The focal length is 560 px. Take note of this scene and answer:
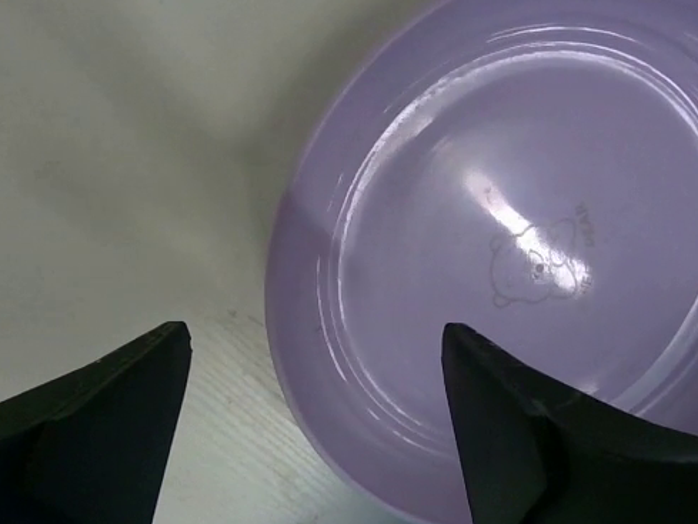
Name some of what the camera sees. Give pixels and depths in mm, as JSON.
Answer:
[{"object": "purple plate", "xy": [555, 236], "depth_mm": 204}]

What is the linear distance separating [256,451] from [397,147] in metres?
0.12

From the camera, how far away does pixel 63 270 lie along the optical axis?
0.18 metres

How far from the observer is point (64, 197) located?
17.5 centimetres

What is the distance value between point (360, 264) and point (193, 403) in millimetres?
79

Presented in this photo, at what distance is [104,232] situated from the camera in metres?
0.18

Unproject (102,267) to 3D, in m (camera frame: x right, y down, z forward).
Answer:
(-0.081, 0.002, 0.182)

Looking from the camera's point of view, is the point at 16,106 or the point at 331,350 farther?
the point at 331,350

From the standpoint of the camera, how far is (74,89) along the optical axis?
0.17 metres

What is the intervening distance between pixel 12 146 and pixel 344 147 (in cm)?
10.2

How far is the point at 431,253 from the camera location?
19.8cm

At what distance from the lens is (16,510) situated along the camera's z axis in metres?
0.07

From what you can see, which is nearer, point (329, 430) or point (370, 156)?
point (370, 156)

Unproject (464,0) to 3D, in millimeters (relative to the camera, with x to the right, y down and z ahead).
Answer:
(36, -82, 177)

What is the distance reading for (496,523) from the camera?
10.6 cm

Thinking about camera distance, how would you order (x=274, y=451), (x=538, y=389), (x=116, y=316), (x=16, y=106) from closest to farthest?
(x=538, y=389) → (x=16, y=106) → (x=116, y=316) → (x=274, y=451)

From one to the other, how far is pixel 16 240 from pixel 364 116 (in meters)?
0.12

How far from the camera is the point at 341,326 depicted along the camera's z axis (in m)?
0.20
